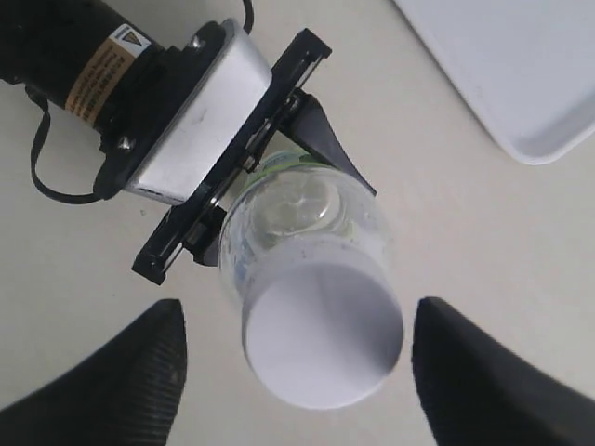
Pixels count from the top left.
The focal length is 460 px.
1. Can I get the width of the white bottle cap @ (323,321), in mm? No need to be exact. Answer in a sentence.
I'd estimate 38 millimetres.
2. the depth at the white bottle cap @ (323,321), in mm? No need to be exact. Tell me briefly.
Maybe 111 millimetres.
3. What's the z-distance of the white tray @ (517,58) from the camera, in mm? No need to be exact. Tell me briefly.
Close to 356 millimetres.
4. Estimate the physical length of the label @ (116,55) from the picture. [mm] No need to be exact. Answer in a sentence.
I make the label @ (116,55) about 54 millimetres.
